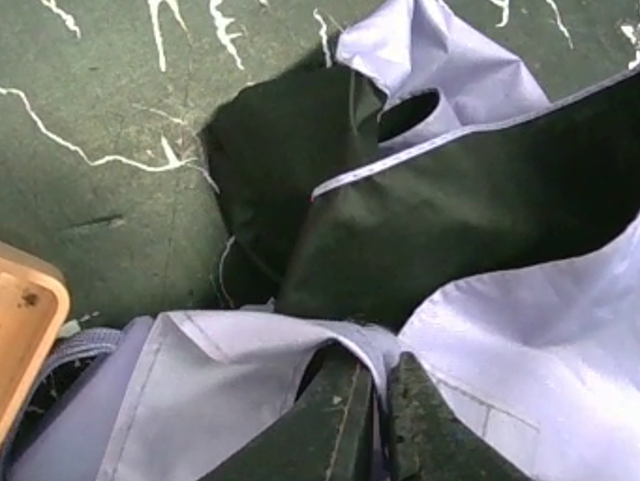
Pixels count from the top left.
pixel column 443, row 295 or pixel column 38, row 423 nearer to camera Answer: Pixel column 443, row 295.
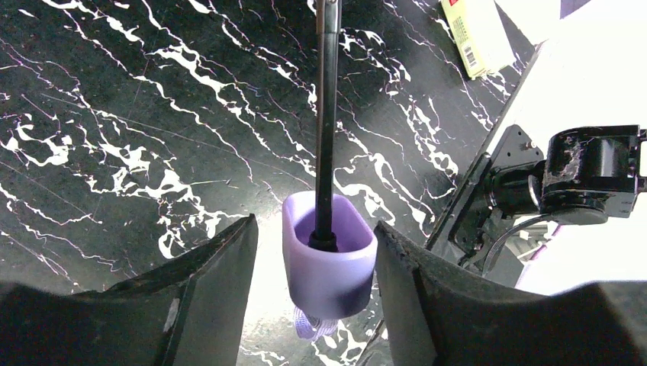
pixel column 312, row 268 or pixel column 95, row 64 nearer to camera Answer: Pixel column 312, row 268.
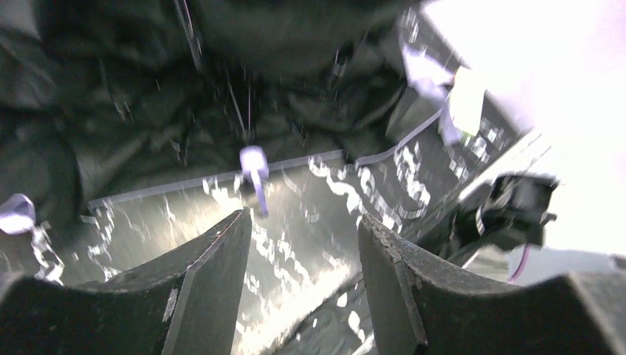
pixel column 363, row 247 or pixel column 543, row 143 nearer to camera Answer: Pixel column 363, row 247.
